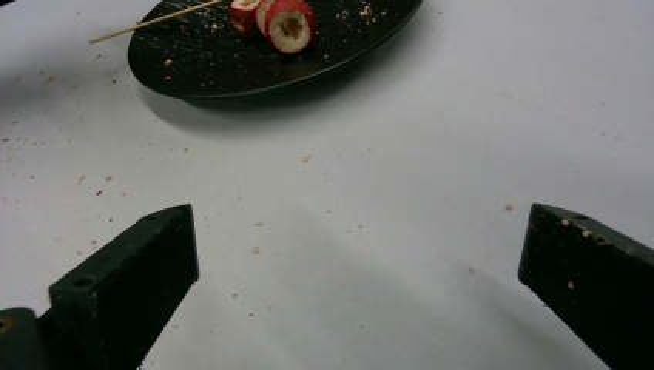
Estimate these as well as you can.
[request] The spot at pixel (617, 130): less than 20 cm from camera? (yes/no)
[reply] yes
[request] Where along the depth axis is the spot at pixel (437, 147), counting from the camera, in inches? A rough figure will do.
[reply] It's roughly 6 in from the lens.
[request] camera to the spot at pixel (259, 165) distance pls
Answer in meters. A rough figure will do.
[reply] Roughly 0.17 m from the viewpoint.
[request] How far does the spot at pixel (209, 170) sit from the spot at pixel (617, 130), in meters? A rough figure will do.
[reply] It's about 0.19 m.
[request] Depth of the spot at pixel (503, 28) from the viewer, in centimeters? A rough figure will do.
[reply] About 20 cm from the camera.
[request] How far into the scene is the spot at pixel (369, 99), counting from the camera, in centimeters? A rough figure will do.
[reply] The camera is 18 cm from the spot at pixel (369, 99).
